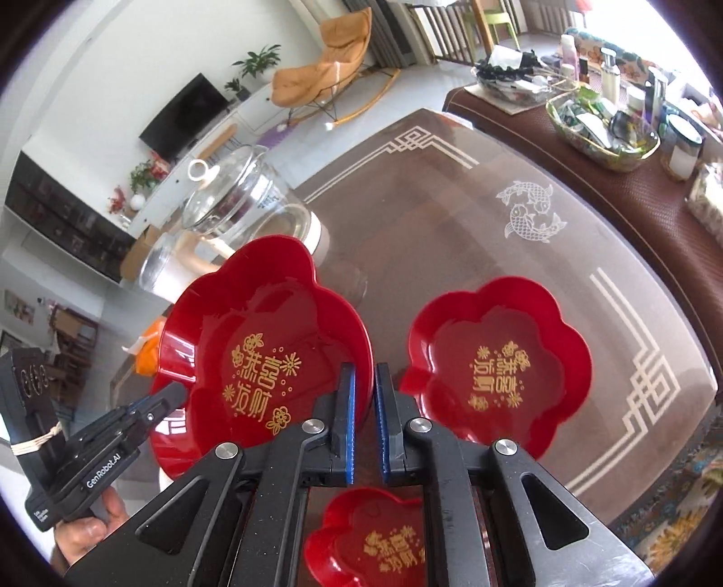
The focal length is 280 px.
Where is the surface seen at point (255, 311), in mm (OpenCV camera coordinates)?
(-76, 10, 200)

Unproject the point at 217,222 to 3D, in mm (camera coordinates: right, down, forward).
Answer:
(-184, -100, 323)

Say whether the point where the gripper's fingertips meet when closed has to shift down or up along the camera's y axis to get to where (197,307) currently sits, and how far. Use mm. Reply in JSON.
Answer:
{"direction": "up", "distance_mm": 30}

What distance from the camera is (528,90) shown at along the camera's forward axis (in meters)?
0.406

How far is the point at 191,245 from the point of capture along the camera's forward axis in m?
0.373

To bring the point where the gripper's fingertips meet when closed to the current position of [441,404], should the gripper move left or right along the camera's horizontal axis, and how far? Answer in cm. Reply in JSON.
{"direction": "right", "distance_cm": 8.1}

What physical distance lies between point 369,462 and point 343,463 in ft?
0.735

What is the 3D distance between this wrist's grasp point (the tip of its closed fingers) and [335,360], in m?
0.032

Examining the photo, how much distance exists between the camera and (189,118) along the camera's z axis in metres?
1.868

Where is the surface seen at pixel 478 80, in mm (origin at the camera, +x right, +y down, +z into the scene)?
(304, -548, 490)

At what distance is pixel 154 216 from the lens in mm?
2291

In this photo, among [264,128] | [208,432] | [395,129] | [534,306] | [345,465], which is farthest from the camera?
[264,128]

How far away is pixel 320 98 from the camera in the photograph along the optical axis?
141.6cm

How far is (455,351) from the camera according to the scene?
0.878 ft

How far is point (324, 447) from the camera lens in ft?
0.255

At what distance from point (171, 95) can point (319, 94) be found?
1649 mm

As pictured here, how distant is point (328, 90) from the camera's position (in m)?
1.362

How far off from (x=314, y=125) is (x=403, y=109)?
0.711 metres

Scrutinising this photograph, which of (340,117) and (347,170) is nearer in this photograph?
(347,170)

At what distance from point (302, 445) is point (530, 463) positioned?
0.220 ft

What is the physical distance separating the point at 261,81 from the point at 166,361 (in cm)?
277.0

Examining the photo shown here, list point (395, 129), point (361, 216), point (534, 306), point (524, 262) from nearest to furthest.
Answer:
point (534, 306) < point (524, 262) < point (361, 216) < point (395, 129)

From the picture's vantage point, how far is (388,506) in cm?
21.1

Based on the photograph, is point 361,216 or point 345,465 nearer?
point 345,465

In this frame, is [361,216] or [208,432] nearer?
[208,432]

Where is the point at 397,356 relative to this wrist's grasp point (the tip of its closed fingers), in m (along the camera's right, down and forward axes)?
(0.043, 0.027, 0.174)

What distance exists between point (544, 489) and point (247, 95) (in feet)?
9.613
